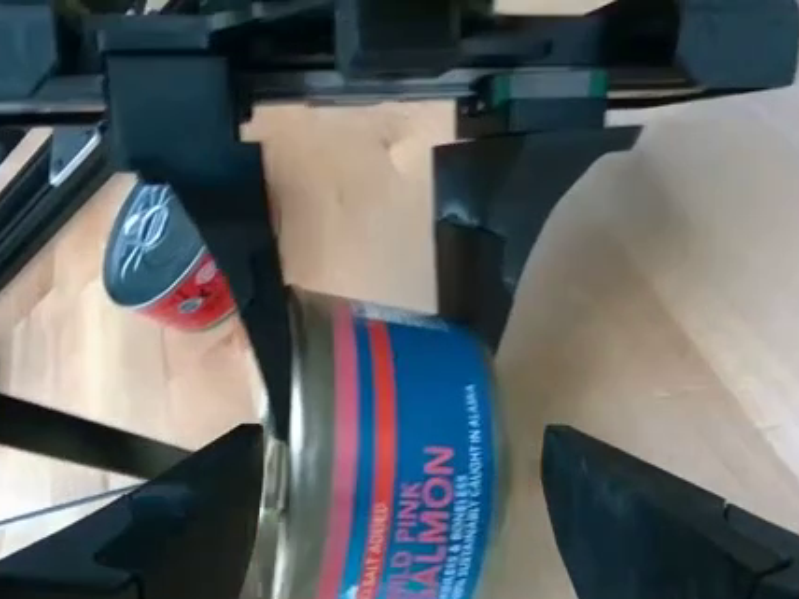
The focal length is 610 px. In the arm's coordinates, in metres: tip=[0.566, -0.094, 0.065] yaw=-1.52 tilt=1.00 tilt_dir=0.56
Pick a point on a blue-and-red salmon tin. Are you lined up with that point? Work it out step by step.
Blue-and-red salmon tin: pixel (394, 487)
Spot straight below the gripper: (413, 448)
Offset right in the picture ≈ -0.005 m
Offset up in the picture ≈ -0.006 m
Picture right, in the arm's axes = (cos(yaw), sin(yaw)) = (cos(-1.52), sin(-1.52)) = (0.051, -0.999)
Picture up, in the arm's axes = (-sin(yaw), cos(yaw)) = (0.999, 0.051)
Move = offset right × picture right + offset up × picture up = -0.005 × (0.051, -0.999) + (-0.006) × (0.999, 0.051) = (-0.006, 0.005) m
Target = tip + move = (0.566, -0.094) + (-0.006, 0.005) = (0.560, -0.089) m
Length of the move = √((-0.006)² + 0.005²) = 0.008 m
Lined up (within 0.02 m)? 0.008 < 0.02, so yes
